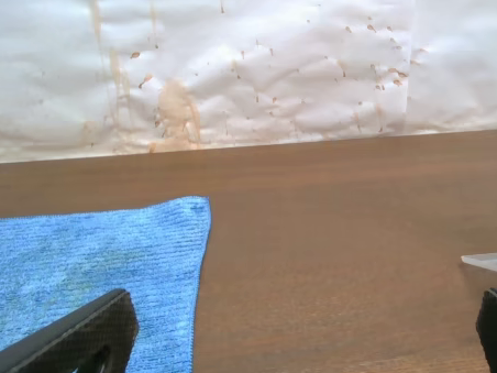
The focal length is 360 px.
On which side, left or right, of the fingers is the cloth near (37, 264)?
left
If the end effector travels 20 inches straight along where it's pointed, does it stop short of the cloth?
nope
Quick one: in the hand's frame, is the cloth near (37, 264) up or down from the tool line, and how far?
6.4 inches down
